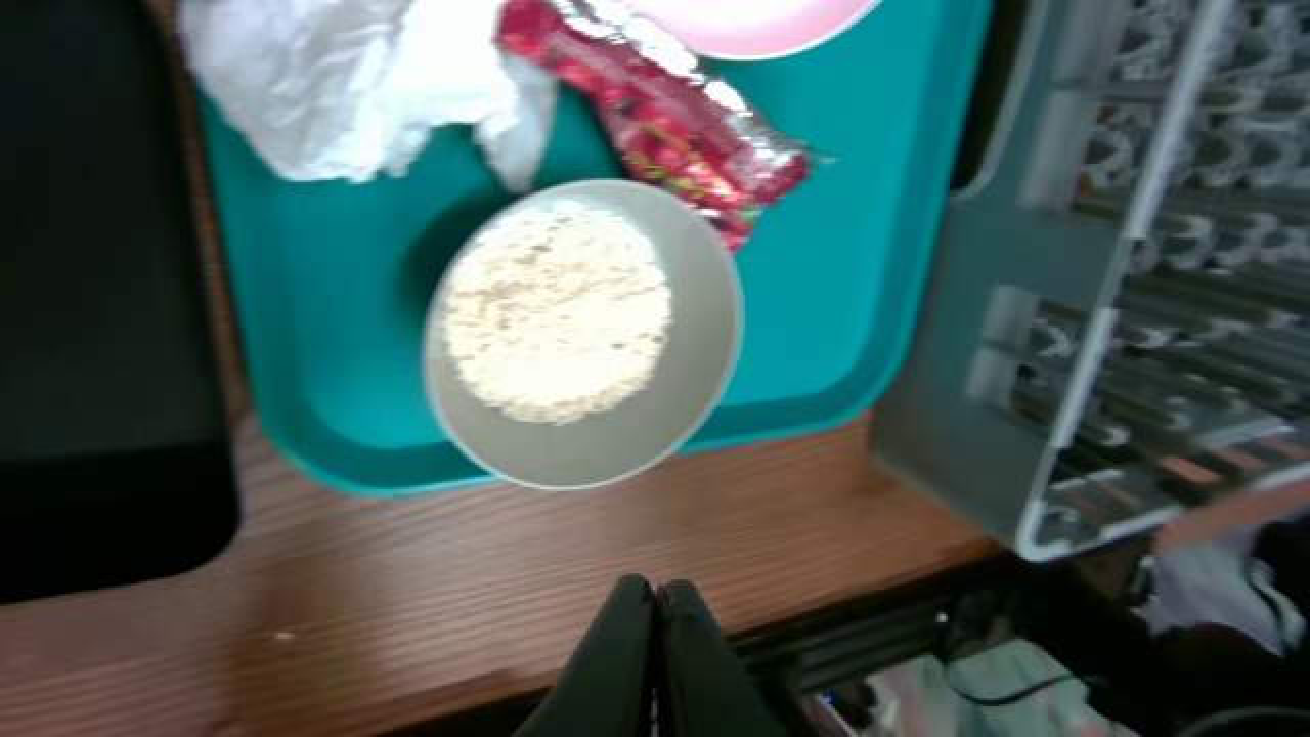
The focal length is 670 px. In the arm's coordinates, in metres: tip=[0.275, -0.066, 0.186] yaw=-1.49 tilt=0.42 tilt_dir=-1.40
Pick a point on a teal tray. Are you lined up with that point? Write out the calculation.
Teal tray: pixel (338, 246)
Going straight down, the gripper lands at: (459, 281)
Offset right in the picture ≈ -0.038 m
Offset up in the picture ≈ 0.013 m
Picture right, in the arm's axes = (cos(yaw), sin(yaw)) = (cos(-1.49), sin(-1.49)) = (0.081, -0.997)
Picture up, in the arm's axes = (-sin(yaw), cos(yaw)) = (0.997, 0.081)
Move = offset right · picture right + offset up · picture up = -0.038 · (0.081, -0.997) + 0.013 · (0.997, 0.081) = (0.010, 0.039) m
Goal = tip + move = (0.275, -0.066) + (0.010, 0.039) = (0.285, -0.027) m
Length of the move = √(0.010² + 0.039²) = 0.040 m
Lined up (within 0.02 m)? 0.040 ≥ 0.02, so no
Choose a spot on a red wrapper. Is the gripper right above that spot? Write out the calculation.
Red wrapper: pixel (699, 144)
Going straight down, the gripper lands at: (459, 281)
Offset right in the picture ≈ 0.093 m
Offset up in the picture ≈ 0.046 m
Picture right, in the arm's axes = (cos(yaw), sin(yaw)) = (cos(-1.49), sin(-1.49)) = (0.081, -0.997)
Picture up, in the arm's axes = (-sin(yaw), cos(yaw)) = (0.997, 0.081)
Move = offset right · picture right + offset up · picture up = 0.093 · (0.081, -0.997) + 0.046 · (0.997, 0.081) = (0.053, -0.089) m
Goal = tip + move = (0.275, -0.066) + (0.053, -0.089) = (0.328, -0.155) m
Length of the move = √(0.053² + (-0.089)²) = 0.104 m
Lined up (within 0.02 m)? 0.104 ≥ 0.02, so no
